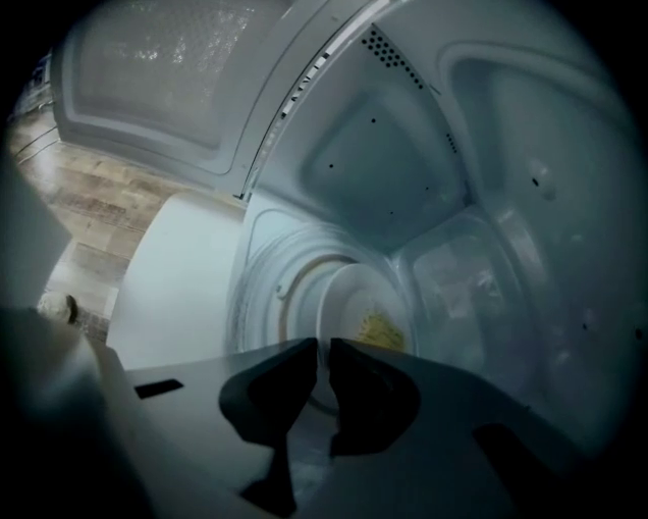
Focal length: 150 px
Estimate the depth separation of pixel (306,189) relative to pixel (194,278). Answer: Depth difference is 0.044 m.
I'm trying to figure out if pixel (298,139) or pixel (338,196) is closer to the camera. Which? Answer: Closer: pixel (298,139)
Tell me: pixel (291,171) or pixel (184,311), which is nearer the camera? Answer: The nearer one is pixel (184,311).
please estimate depth for pixel (277,247) Answer: Pixel (277,247) sits about 0.142 m away.
So how far is pixel (298,139) from pixel (306,189)? Answer: About 0.057 m apart.
